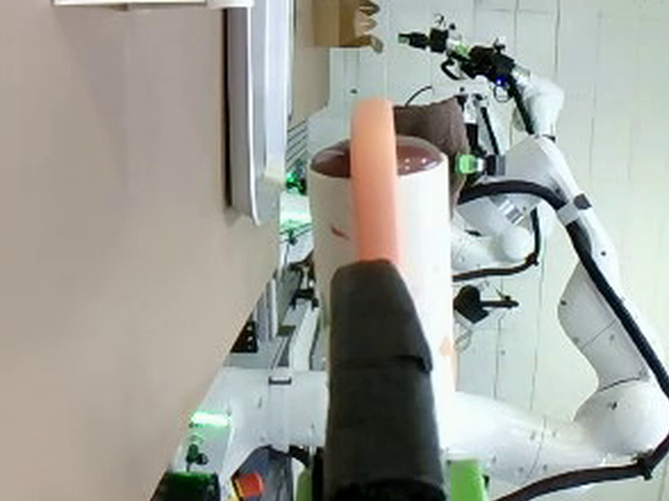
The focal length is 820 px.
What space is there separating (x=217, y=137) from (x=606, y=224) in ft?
12.107

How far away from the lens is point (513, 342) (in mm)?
4245

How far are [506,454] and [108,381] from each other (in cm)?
78.3

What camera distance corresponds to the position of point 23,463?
371mm

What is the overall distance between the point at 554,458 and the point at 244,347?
1362mm

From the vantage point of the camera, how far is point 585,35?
403.9cm

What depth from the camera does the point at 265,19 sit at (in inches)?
41.83

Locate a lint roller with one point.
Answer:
[383,228]

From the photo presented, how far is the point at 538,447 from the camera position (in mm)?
1149

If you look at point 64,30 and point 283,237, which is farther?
point 283,237

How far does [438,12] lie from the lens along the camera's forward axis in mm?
4170

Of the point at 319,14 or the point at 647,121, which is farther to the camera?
the point at 647,121

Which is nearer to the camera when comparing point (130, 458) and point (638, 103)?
point (130, 458)

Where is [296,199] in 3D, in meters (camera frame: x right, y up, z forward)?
(-0.111, 0.151, 2.409)

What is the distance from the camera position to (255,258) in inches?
42.07

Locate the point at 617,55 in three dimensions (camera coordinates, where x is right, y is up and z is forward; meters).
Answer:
(1.454, 1.029, 4.020)

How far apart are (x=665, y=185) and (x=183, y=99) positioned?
3.860 m

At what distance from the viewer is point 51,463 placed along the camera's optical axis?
0.403m
